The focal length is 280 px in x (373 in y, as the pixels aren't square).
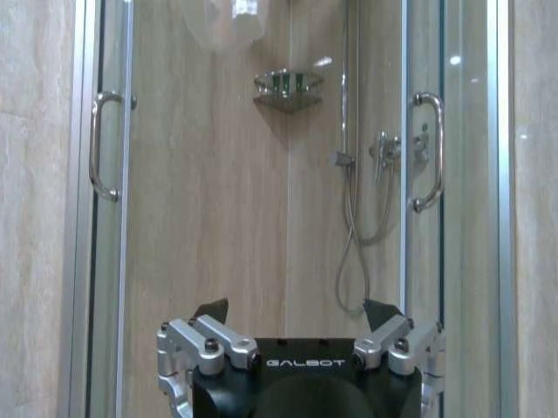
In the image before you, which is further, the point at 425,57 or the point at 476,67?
the point at 425,57

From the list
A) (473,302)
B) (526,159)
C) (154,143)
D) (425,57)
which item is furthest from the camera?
(154,143)

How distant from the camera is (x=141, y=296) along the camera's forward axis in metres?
1.009

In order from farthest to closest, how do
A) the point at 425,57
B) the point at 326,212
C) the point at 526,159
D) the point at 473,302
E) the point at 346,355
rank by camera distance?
the point at 326,212
the point at 425,57
the point at 473,302
the point at 526,159
the point at 346,355

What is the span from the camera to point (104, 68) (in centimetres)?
82.7

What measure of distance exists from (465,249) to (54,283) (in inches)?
47.96

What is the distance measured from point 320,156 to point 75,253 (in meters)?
0.940

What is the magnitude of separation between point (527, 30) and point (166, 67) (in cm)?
112.3

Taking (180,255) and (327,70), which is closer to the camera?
(180,255)

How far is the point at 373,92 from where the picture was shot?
1.082 m

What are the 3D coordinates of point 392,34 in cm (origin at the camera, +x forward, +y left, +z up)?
(101.0, -39.2, 47.3)

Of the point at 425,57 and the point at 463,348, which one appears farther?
the point at 425,57

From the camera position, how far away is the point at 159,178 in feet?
3.467

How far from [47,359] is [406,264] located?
3.285ft

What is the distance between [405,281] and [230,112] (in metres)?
0.961

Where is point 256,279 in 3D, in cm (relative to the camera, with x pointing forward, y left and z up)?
(131.9, 11.5, -22.9)

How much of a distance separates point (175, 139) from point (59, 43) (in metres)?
0.392

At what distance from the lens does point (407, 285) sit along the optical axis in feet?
1.613

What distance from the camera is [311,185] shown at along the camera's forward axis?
131.0cm

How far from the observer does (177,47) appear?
3.609 ft

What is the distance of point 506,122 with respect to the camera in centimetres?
75.3

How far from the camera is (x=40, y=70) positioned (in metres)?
0.836

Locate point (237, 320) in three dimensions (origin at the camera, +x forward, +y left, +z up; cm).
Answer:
(125.5, 19.4, -35.7)
